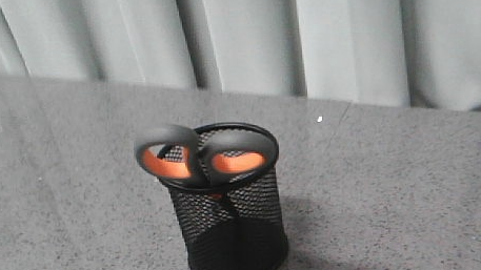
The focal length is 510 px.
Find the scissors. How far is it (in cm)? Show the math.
Pixel: (200, 165)
Endpoints: (136, 157), (277, 157)
Span in the image = 277 - 136 = 141 px
Physical span: about 7.8 cm
Distance from the camera = focal length * physical span / span in the image = 510 * 7.8 / 141 = 28.2 cm
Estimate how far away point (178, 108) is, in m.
0.64
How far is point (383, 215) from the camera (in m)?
0.45
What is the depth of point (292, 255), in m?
0.42
